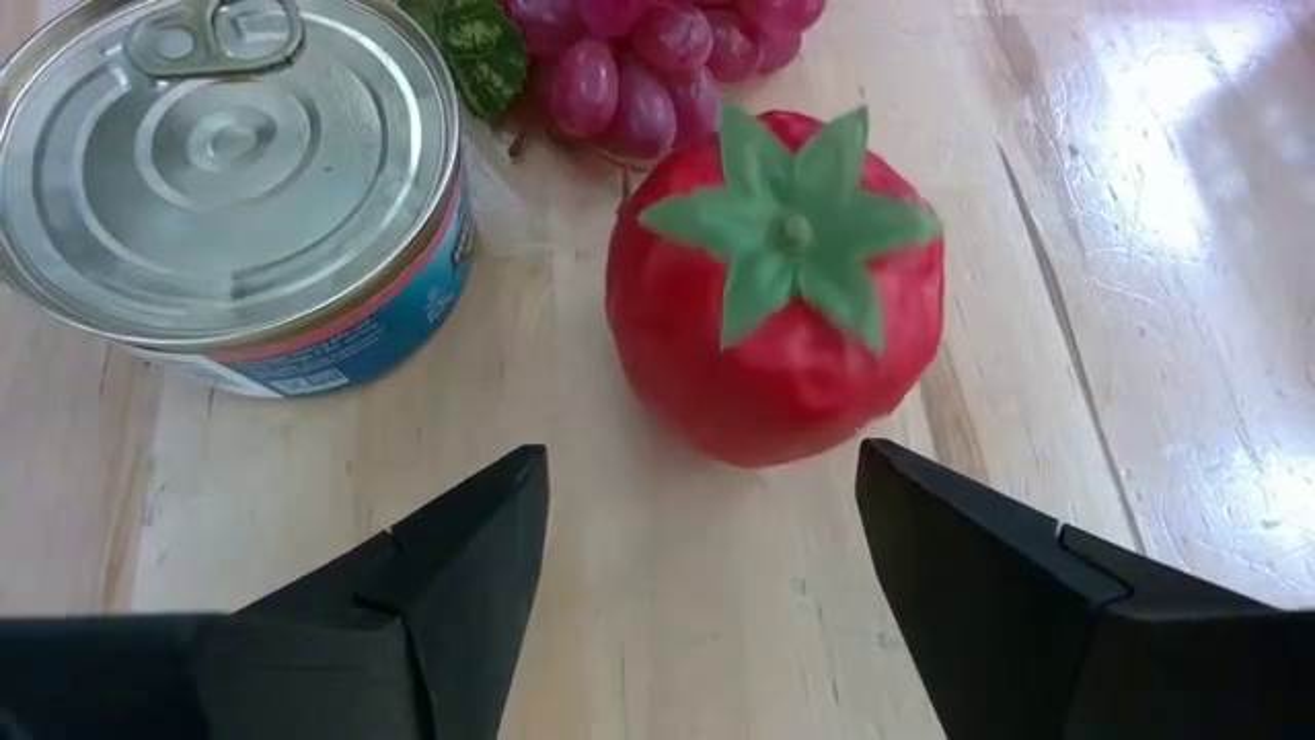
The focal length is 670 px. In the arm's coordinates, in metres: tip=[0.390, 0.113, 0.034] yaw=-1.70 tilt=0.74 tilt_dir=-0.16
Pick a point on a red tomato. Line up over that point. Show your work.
Red tomato: pixel (777, 288)
Going straight down, the gripper lands at: (695, 520)
Gap right in the image ≈ 0.009 m
Gap up in the image ≈ 0.027 m
Image right, in the arm's axes = (cos(yaw), sin(yaw)) = (cos(-1.70), sin(-1.70)) = (-0.129, -0.992)
Image up, in the arm's axes = (-sin(yaw), cos(yaw)) = (0.992, -0.129)
Move = gap right · image right + gap up · image up = 0.009 · (-0.129, -0.992) + 0.027 · (0.992, -0.129) = (0.026, -0.012) m
Target = tip + move = (0.390, 0.113) + (0.026, -0.012) = (0.416, 0.101) m
Length of the move = √(0.026² + (-0.012)²) = 0.029 m
Already lined up (within 0.02 m)? 0.029 ≥ 0.02, so no
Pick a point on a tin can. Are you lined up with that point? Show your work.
Tin can: pixel (227, 175)
Going straight down, the gripper lands at: (695, 520)
Gap right in the image ≈ -0.092 m
Gap up in the image ≈ 0.057 m
Image right, in the arm's axes = (cos(yaw), sin(yaw)) = (cos(-1.70), sin(-1.70)) = (-0.129, -0.992)
Image up, in the arm's axes = (-sin(yaw), cos(yaw)) = (0.992, -0.129)
Move = gap right · image right + gap up · image up = -0.092 · (-0.129, -0.992) + 0.057 · (0.992, -0.129) = (0.068, 0.084) m
Target = tip + move = (0.390, 0.113) + (0.068, 0.084) = (0.458, 0.197) m
Length of the move = √(0.068² + 0.084²) = 0.108 m
Lined up (within 0.02 m)? 0.108 ≥ 0.02, so no
